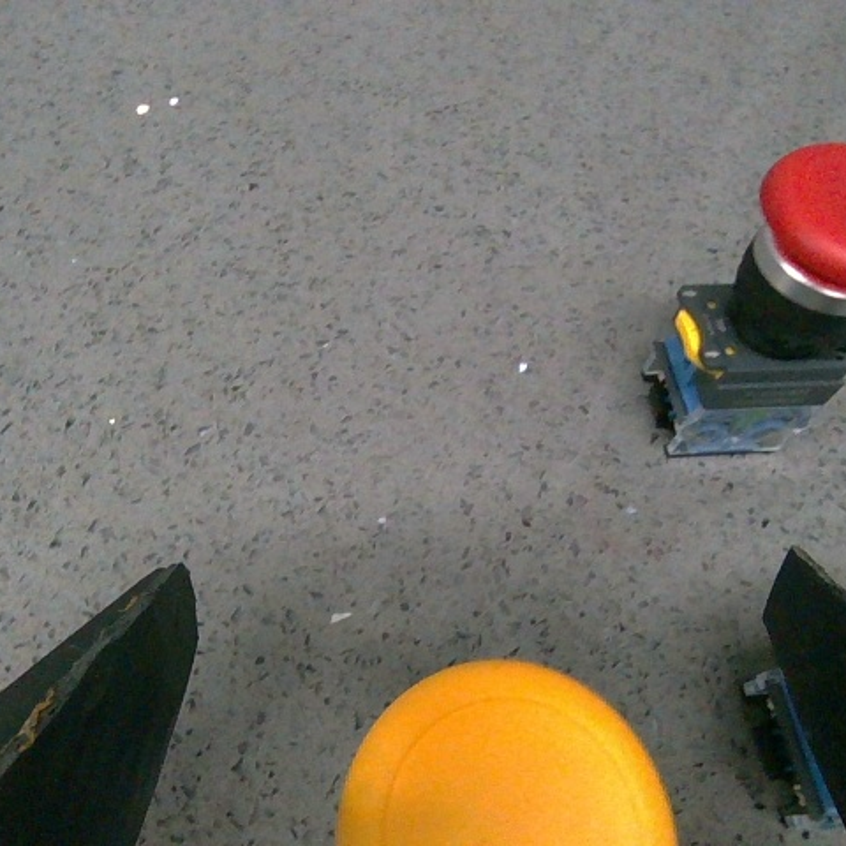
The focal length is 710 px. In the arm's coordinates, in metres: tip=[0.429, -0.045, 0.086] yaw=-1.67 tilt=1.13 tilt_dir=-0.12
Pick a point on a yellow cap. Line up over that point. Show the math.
Yellow cap: pixel (506, 758)
Where the gripper would land: (428, 695)
Gap right in the image ≈ 0.002 m
Gap up in the image ≈ -0.026 m
Image right, in the arm's axes = (cos(yaw), sin(yaw)) = (cos(-1.67), sin(-1.67)) = (-0.099, -0.995)
Image up, in the arm's axes = (-sin(yaw), cos(yaw)) = (0.995, -0.099)
Move = gap right × image right + gap up × image up = 0.002 × (-0.099, -0.995) + (-0.026) × (0.995, -0.099) = (-0.026, 0.001) m
New position = tip + move = (0.429, -0.045) + (-0.026, 0.001) = (0.403, -0.044) m
Length of the move = √((-0.026)² + 0.001²) = 0.026 m
Already lined up (within 0.02 m)? 0.026 ≥ 0.02, so no
